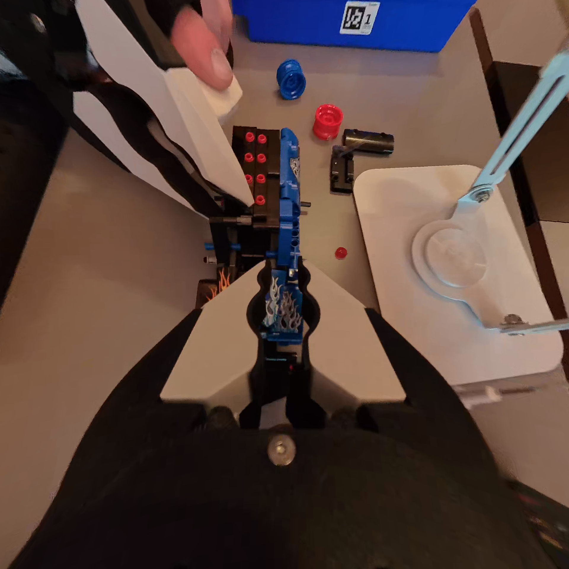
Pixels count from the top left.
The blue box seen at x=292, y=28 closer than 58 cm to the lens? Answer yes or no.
yes
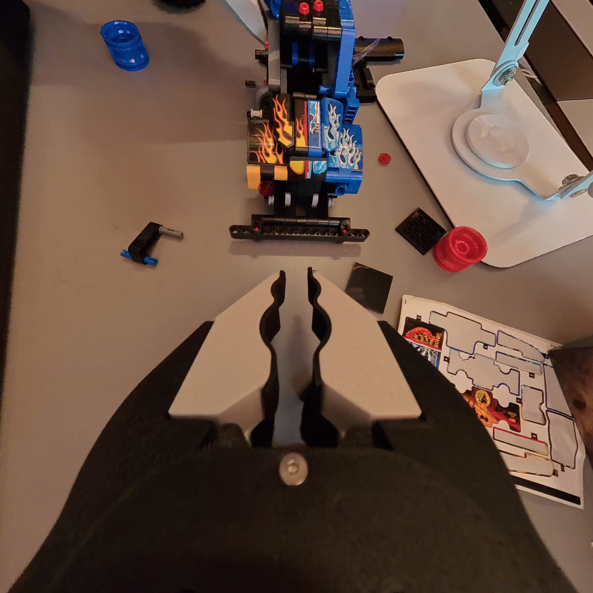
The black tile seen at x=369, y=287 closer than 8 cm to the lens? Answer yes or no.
no
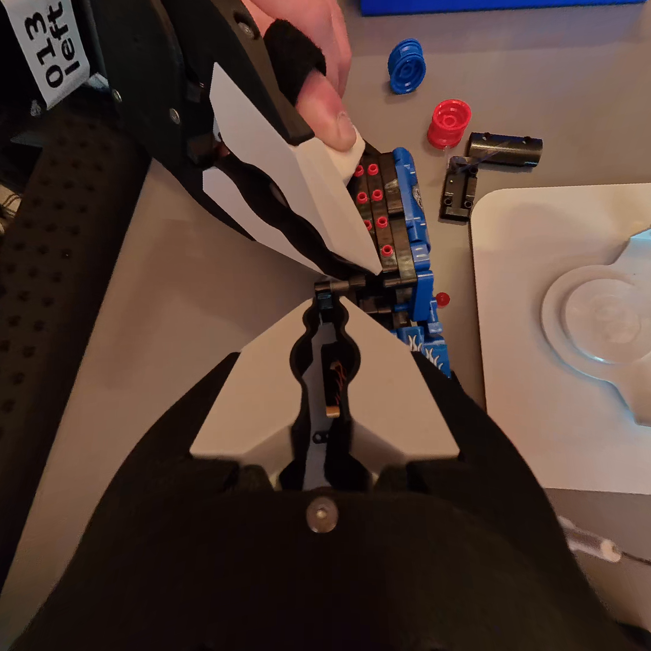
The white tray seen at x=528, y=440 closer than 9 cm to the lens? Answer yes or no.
no
